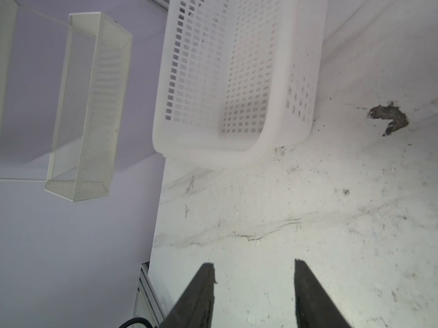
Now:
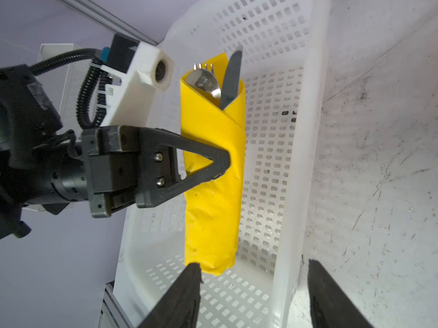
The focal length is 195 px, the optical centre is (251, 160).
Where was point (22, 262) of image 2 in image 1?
[66, 241]
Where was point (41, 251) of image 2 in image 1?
[83, 231]
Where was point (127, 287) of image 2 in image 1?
[161, 275]
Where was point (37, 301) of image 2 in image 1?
[81, 276]
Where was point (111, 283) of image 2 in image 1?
[146, 263]
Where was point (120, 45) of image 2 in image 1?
moved
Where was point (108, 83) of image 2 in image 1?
moved
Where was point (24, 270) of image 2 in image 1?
[68, 248]
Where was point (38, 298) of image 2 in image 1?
[82, 274]
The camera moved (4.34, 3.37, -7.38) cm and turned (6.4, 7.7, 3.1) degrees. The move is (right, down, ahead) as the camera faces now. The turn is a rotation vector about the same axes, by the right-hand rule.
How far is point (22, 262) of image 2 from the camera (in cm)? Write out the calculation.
Match in image 1: (66, 241)
Lens distortion: small, but non-square pixels can throw off triangulation
Depth ≈ 46.5 cm
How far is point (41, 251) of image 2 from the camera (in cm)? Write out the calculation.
Match in image 1: (83, 231)
Lens distortion: small, but non-square pixels can throw off triangulation
Depth ≈ 48.7 cm
